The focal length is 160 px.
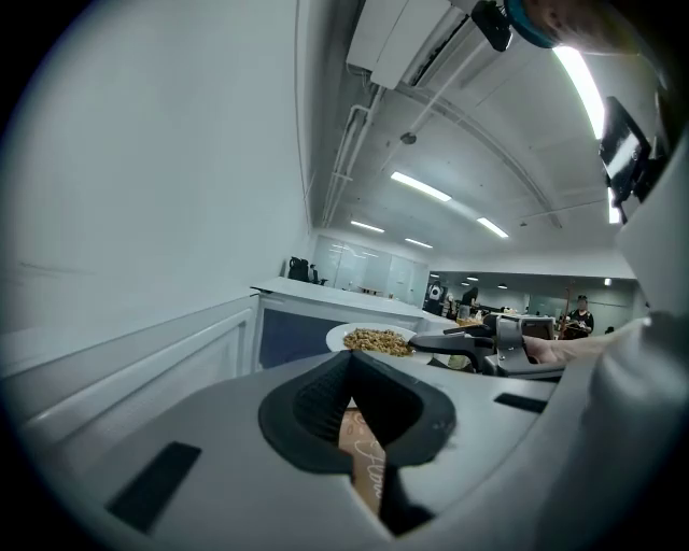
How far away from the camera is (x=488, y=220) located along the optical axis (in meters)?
2.680

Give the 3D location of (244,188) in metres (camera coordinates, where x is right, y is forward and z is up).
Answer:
(-0.493, 0.663, 0.412)

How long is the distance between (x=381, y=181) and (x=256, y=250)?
12.187 feet

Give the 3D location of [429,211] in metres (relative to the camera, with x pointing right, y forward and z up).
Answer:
(2.458, 4.385, 1.858)

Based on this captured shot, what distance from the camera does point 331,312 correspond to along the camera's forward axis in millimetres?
289

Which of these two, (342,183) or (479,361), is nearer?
(479,361)

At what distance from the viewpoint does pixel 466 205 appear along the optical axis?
3479mm

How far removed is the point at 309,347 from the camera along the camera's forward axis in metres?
0.318

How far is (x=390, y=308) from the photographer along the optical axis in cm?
37.7

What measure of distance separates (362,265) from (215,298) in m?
5.478

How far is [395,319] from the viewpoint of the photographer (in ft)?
1.054

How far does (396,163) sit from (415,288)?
416.3 centimetres

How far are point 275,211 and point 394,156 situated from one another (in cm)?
285.8

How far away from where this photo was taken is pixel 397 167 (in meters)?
3.072

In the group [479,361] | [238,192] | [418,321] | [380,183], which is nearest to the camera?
[479,361]

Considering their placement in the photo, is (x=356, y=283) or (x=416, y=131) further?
(x=356, y=283)

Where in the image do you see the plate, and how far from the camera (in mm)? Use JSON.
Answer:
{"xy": [338, 339], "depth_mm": 231}

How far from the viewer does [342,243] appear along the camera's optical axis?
5.536m
